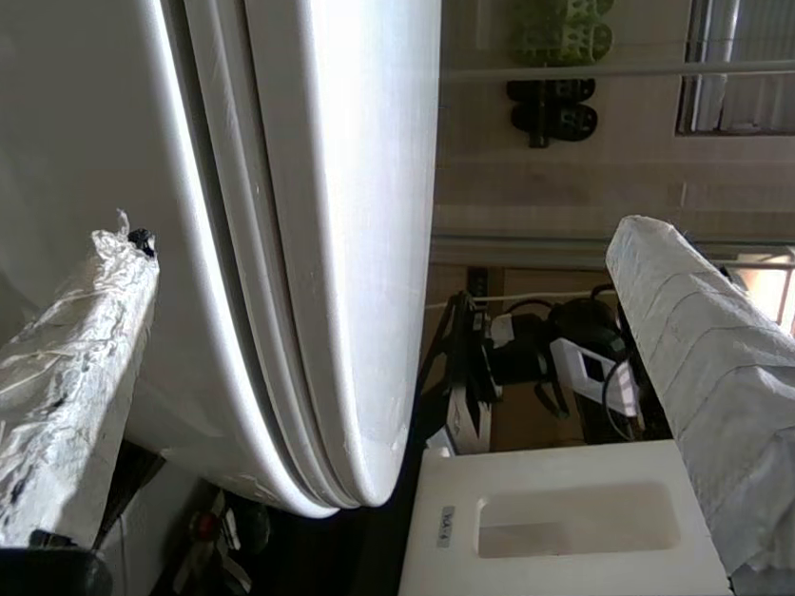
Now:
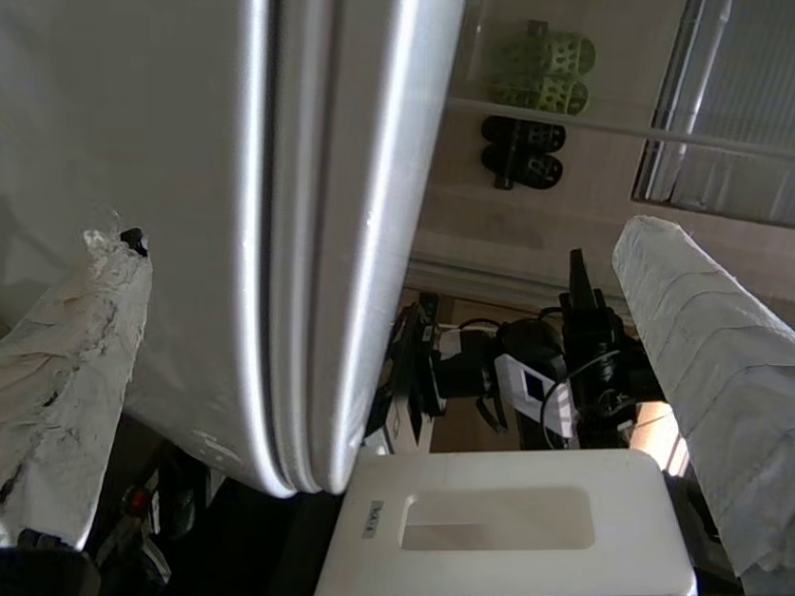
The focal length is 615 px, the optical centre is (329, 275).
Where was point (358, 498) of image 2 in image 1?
[427, 506]
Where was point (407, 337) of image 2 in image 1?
[458, 328]
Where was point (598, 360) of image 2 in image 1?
hidden
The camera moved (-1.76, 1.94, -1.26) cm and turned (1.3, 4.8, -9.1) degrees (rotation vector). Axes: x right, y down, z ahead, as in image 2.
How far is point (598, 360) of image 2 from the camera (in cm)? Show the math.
Same point in image 1: hidden, so can't triangulate
Depth: about 67.0 cm
